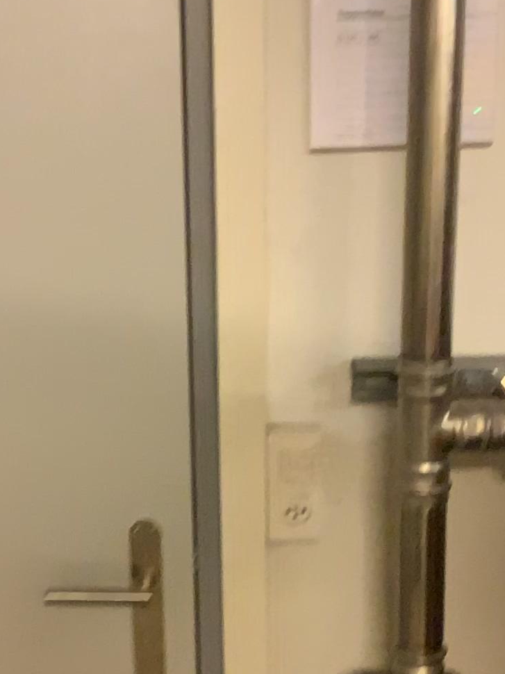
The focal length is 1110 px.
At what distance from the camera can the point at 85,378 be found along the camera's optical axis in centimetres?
136

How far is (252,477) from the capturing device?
137 centimetres

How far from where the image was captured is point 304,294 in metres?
1.37

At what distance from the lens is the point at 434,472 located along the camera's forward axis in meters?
1.14

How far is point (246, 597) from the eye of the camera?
1410 millimetres

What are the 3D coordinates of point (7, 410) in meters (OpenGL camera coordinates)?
(-0.30, -0.09, -1.36)

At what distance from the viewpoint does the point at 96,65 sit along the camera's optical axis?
1300 millimetres

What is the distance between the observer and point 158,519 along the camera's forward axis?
1392mm

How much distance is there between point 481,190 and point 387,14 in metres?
0.23

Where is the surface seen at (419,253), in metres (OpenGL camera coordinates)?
(0.17, 0.08, -1.14)

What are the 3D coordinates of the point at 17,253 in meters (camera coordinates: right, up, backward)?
(-0.28, 0.10, -1.33)

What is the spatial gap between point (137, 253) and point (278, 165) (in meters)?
0.20

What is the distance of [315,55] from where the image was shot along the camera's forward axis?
1322 mm

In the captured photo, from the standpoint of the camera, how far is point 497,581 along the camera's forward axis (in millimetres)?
1435
